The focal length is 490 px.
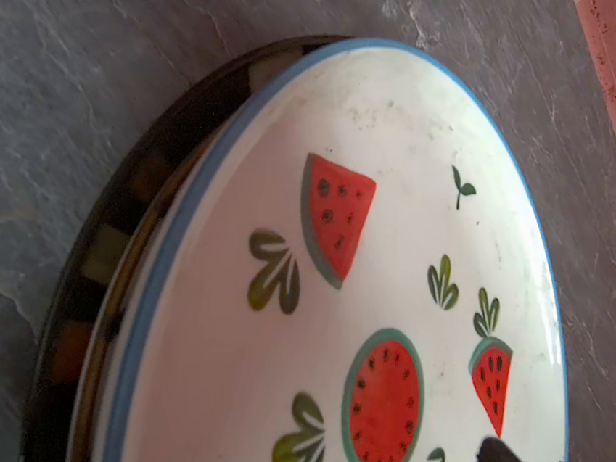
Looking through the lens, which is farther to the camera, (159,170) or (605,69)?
(605,69)

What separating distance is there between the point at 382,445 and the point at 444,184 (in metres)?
0.09

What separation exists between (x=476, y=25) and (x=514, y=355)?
0.551 feet

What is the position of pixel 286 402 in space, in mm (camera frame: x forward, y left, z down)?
(131, 6, 41)

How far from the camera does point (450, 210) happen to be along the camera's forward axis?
0.612 ft

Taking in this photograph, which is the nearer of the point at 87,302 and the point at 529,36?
the point at 87,302

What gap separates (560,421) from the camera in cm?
21.6

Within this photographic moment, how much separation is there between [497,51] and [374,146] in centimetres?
17.2

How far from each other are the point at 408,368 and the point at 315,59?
0.319ft

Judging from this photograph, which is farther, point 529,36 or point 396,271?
point 529,36

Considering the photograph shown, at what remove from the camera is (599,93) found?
1.234 feet

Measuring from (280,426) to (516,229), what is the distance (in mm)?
132

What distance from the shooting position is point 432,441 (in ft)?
0.56

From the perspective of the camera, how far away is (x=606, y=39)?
15.38 inches

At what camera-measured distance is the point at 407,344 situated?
0.17 metres

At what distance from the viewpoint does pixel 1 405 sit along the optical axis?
0.386 feet

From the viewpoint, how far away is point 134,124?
141mm

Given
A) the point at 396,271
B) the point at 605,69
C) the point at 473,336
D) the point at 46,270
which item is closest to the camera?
the point at 46,270

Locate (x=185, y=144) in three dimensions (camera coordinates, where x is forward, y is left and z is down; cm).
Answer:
(12.1, 3.1, -2.1)

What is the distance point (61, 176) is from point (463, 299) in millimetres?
144

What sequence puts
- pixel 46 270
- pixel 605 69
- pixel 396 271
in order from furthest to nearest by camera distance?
pixel 605 69
pixel 396 271
pixel 46 270

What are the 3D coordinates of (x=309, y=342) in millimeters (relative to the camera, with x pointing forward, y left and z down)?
(138, 0, 28)

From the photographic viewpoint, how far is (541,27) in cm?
32.2
